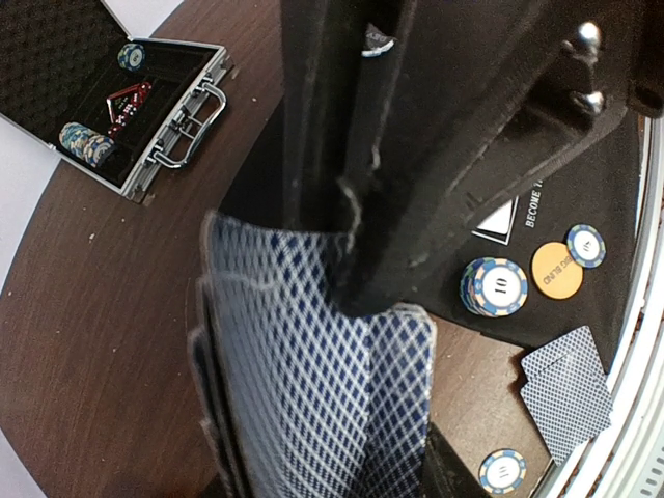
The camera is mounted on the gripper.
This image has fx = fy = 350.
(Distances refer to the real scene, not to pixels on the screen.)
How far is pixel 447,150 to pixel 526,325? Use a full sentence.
The distance of pixel 447,150 from pixel 526,325 is about 0.255 m.
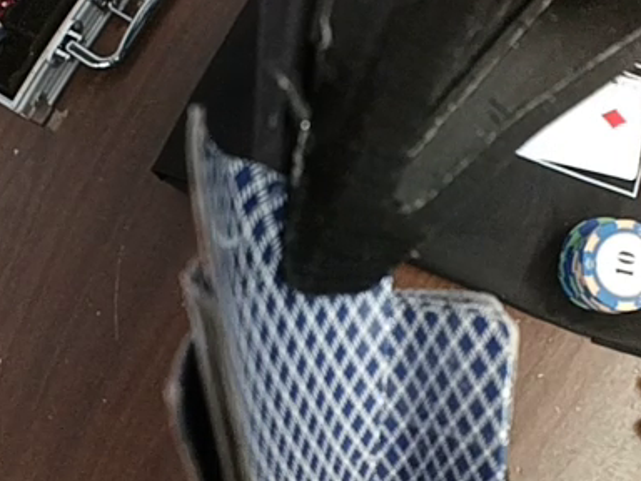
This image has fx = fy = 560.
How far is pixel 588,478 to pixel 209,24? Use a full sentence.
The distance of pixel 588,478 from pixel 209,24 is about 0.341 m.
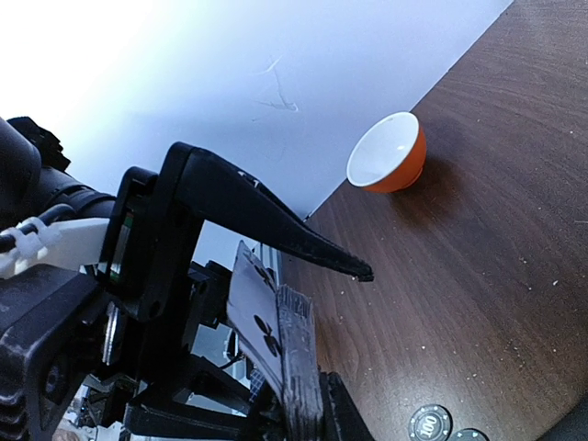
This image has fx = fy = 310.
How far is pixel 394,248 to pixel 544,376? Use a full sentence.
The distance of pixel 394,248 from pixel 544,376 is about 0.219 m.
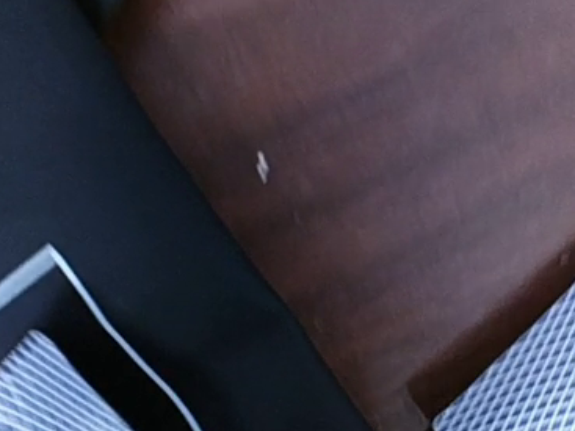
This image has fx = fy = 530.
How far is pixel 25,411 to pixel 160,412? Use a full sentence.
The distance of pixel 25,411 from pixel 160,412 is about 0.029 m.
